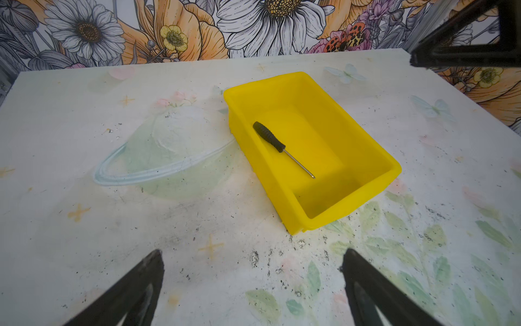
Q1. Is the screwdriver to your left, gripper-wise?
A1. no

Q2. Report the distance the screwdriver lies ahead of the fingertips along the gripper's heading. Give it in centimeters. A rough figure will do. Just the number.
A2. 25

